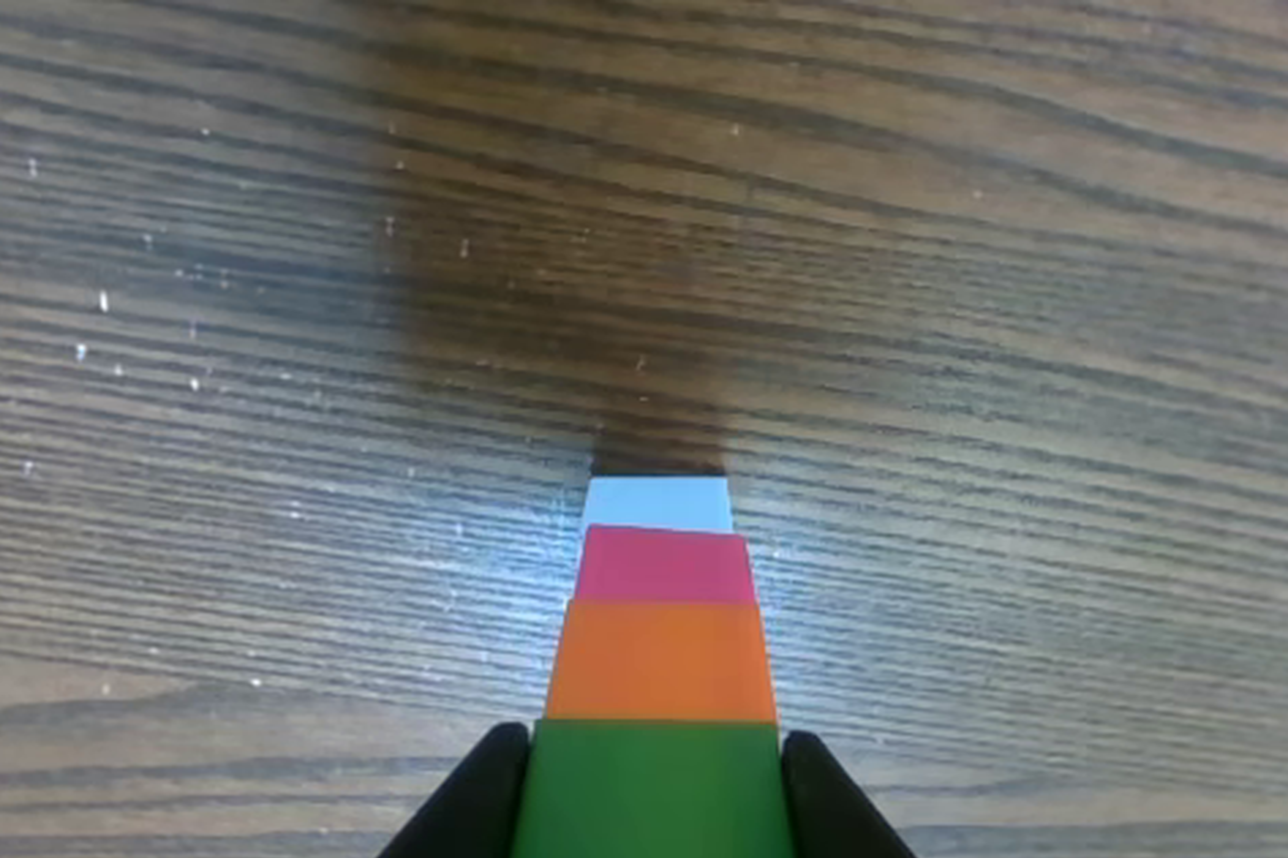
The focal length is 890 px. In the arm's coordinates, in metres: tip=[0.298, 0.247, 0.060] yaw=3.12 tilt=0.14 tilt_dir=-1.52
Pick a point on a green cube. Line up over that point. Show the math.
Green cube: at (652, 851)
Where the gripper would land: (659, 519)
Error right in the picture ≈ 0.001 m
Error up in the picture ≈ 0.007 m (measured in the arm's xy plane; from this camera angle, the point appears below the landing spot)
Picture right, in the arm's axes = (cos(yaw), sin(yaw)) = (cos(3.12), sin(3.12)) = (-1.000, 0.022)
Picture up, in the arm's axes = (-sin(yaw), cos(yaw)) = (-0.022, -1.000)
Move = error right × picture right + error up × picture up = 0.001 × (-1.000, 0.022) + 0.007 × (-0.022, -1.000) = (-0.001, -0.007) m
New position = tip + move = (0.298, 0.247) + (-0.001, -0.007) = (0.297, 0.240) m
Distance to move = √((-0.001)² + (-0.007)²) = 0.007 m
Already lined up (within 0.02 m)? 0.007 < 0.02, so yes
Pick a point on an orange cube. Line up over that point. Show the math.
Orange cube: at (660, 660)
Where the gripper would land: (659, 519)
Error right in the picture ≈ 0.001 m
Error up in the picture ≈ 0.009 m (measured in the arm's xy plane; from this camera angle, the point appears below the landing spot)
Picture right, in the arm's axes = (cos(yaw), sin(yaw)) = (cos(3.12), sin(3.12)) = (-1.000, 0.022)
Picture up, in the arm's axes = (-sin(yaw), cos(yaw)) = (-0.022, -1.000)
Move = error right × picture right + error up × picture up = 0.001 × (-1.000, 0.022) + 0.009 × (-0.022, -1.000) = (-0.001, -0.009) m
New position = tip + move = (0.298, 0.247) + (-0.001, -0.009) = (0.297, 0.238) m
Distance to move = √((-0.001)² + (-0.009)²) = 0.009 m
Already lined up (within 0.02 m)? 0.009 < 0.02, so yes
